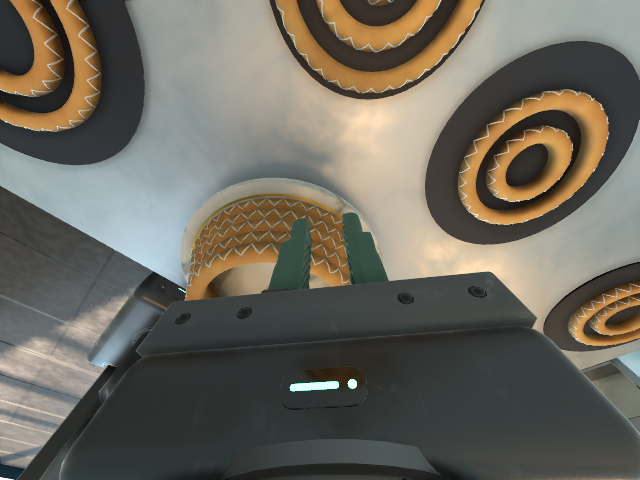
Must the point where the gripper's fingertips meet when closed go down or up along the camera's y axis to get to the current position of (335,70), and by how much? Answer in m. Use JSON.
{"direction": "up", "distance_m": 0.145}

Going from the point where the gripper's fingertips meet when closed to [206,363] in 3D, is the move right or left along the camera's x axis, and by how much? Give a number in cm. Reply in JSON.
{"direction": "left", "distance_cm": 3.4}

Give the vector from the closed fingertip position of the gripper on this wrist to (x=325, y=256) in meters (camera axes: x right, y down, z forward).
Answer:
(0.000, 0.024, 0.052)

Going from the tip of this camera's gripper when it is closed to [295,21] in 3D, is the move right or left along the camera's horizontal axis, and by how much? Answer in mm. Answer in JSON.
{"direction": "left", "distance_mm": 25}

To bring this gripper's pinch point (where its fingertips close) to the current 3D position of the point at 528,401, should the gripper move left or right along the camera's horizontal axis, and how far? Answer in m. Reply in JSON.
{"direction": "right", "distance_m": 0.034}

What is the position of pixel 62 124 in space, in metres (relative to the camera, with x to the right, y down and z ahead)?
(-0.263, -0.118, 0.233)

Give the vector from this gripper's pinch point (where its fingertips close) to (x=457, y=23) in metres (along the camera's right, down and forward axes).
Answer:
(0.110, -0.172, 0.026)

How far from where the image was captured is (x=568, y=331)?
0.42 meters

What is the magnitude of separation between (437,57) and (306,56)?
0.381ft

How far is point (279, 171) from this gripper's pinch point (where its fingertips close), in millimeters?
143

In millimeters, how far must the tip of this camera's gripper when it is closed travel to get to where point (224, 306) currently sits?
99

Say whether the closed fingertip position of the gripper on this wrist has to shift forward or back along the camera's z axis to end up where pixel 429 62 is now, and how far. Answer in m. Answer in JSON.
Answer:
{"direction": "forward", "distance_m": 0.040}

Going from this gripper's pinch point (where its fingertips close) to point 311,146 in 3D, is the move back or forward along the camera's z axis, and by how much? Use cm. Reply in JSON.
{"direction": "forward", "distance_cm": 9.5}

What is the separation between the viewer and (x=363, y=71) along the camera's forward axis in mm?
212

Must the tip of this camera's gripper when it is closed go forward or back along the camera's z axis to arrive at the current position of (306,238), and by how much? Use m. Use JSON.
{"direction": "back", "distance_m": 0.023}

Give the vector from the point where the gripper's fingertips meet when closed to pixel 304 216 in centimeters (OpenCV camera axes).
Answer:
(-2.0, -1.5, 6.6)

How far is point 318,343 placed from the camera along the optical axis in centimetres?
6.0

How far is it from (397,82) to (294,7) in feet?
0.35

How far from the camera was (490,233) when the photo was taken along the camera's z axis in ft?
1.02
